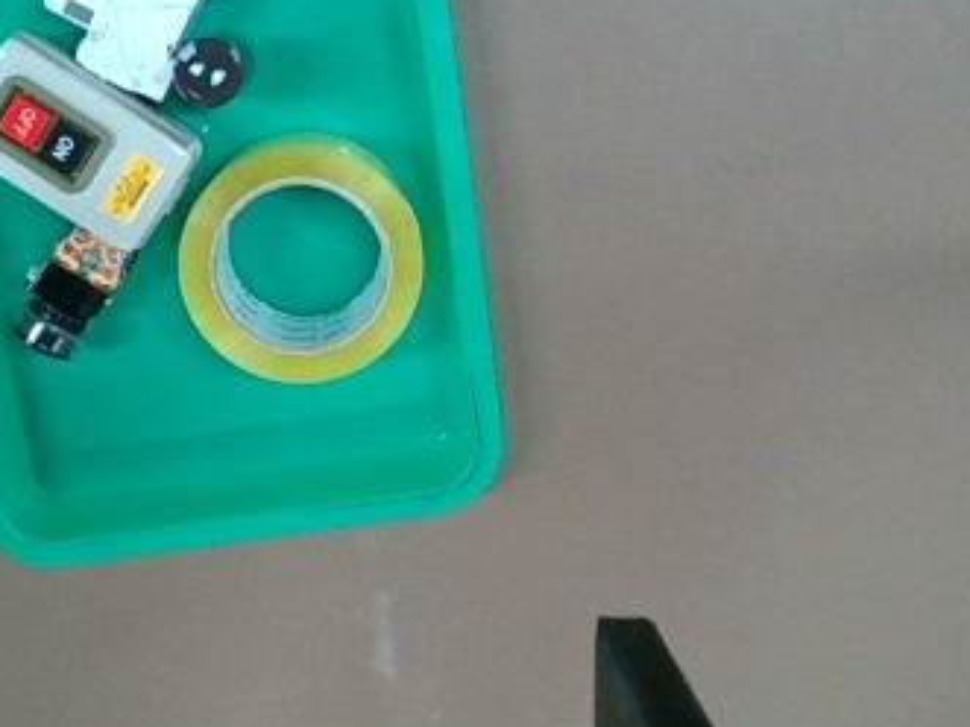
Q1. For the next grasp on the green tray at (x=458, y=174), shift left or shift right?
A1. right

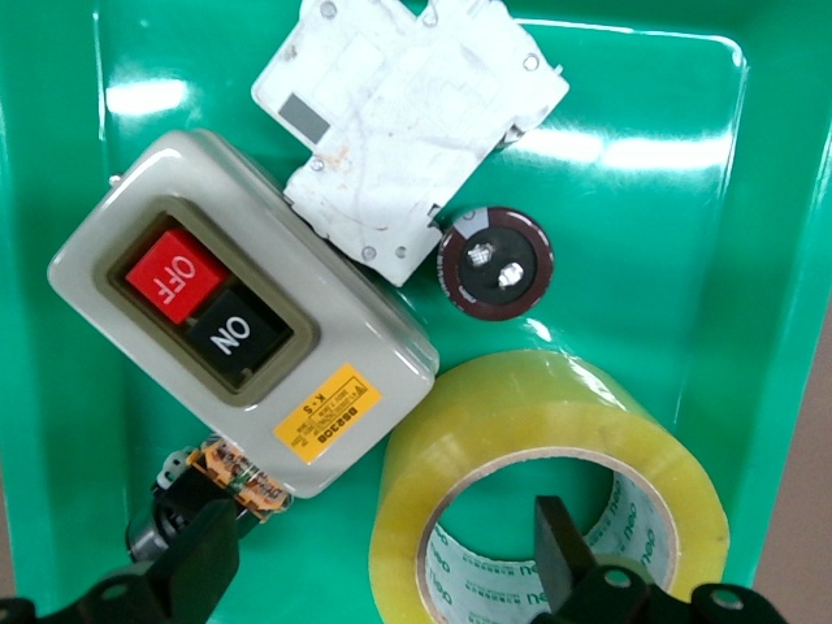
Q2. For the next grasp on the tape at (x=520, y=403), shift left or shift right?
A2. right

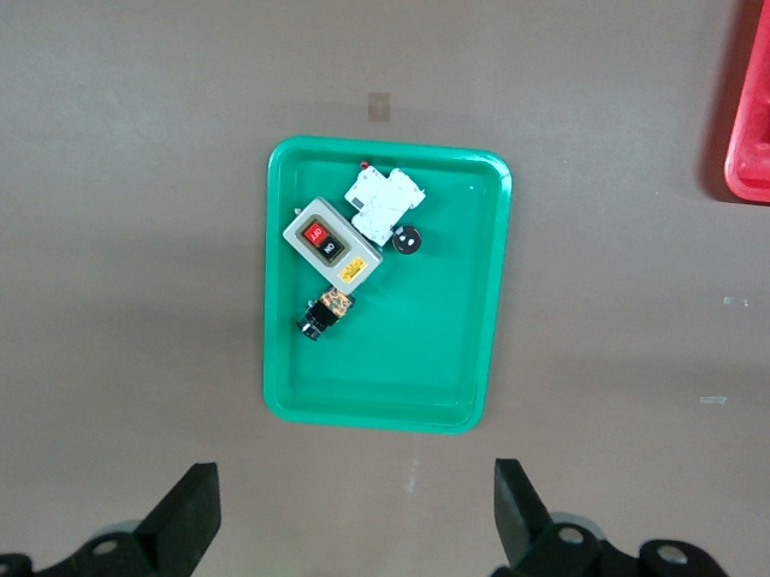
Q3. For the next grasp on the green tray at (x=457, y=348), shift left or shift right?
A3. right

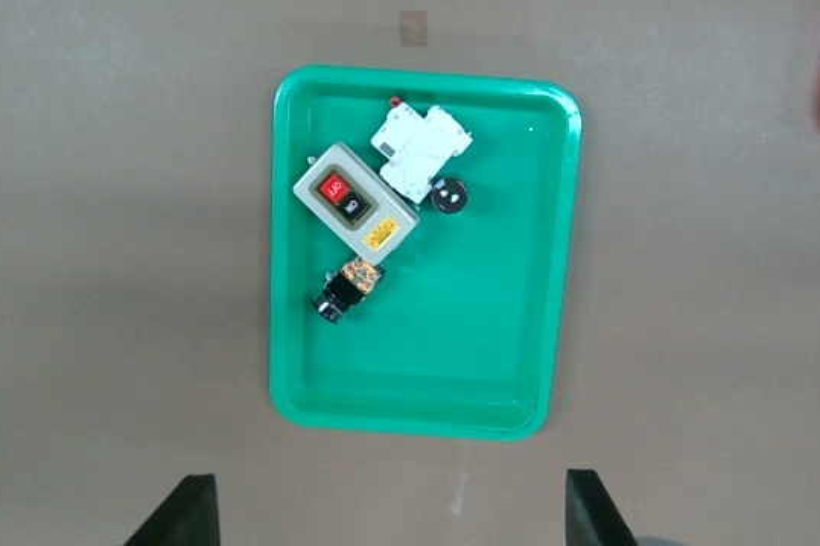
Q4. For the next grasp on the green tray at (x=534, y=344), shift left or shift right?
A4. right

